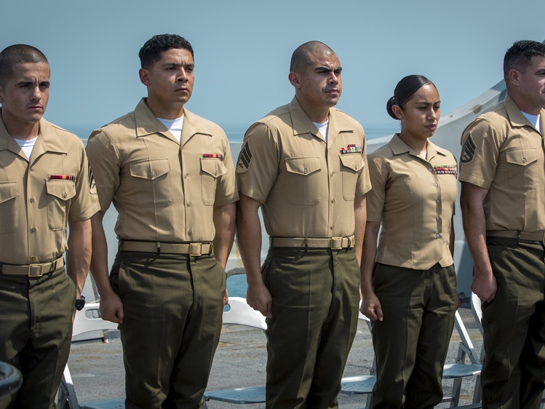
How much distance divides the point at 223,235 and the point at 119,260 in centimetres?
50

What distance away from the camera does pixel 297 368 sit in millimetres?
3897

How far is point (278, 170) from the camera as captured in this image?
3979mm

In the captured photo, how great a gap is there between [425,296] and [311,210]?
741mm

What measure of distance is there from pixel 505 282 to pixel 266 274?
1195 millimetres

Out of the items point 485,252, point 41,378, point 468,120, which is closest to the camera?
point 41,378

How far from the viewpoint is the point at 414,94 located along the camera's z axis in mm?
4260

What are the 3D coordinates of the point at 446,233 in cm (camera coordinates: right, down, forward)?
(86, 15, 430)

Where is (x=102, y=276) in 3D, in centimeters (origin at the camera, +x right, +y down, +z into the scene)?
(-72, 30, 370)

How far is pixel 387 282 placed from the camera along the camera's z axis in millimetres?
4220

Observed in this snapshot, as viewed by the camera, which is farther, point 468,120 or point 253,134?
point 468,120

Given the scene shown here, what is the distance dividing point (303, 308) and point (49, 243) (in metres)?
1.13

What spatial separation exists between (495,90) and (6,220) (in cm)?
660

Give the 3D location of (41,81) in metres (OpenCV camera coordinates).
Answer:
(-0.93, -0.50, 3.53)

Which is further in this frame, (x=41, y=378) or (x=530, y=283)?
(x=530, y=283)

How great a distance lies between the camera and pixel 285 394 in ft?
12.8

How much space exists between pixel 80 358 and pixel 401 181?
12.7ft

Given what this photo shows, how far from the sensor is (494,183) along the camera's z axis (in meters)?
4.33

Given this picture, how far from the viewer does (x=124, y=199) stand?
376cm

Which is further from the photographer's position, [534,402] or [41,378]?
[534,402]

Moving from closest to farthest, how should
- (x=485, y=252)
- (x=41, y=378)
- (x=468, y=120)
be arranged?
1. (x=41, y=378)
2. (x=485, y=252)
3. (x=468, y=120)

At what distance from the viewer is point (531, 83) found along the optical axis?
4.36m

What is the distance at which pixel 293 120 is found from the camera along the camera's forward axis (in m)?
4.05
